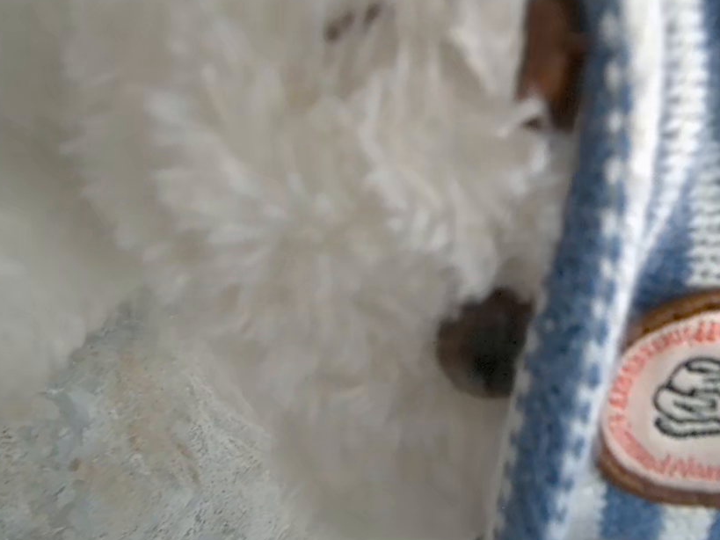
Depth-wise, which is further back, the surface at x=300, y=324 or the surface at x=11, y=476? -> The surface at x=11, y=476
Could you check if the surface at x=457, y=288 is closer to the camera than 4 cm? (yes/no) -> No
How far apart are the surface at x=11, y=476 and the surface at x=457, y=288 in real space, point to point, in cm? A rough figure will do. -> About 26 cm
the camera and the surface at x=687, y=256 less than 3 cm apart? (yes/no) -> No
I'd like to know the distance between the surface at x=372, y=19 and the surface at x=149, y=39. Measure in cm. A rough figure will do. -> About 3 cm
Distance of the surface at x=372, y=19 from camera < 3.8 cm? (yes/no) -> No
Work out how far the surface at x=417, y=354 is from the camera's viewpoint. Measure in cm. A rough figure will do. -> About 8 cm
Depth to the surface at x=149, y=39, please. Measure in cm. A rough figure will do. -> About 7 cm
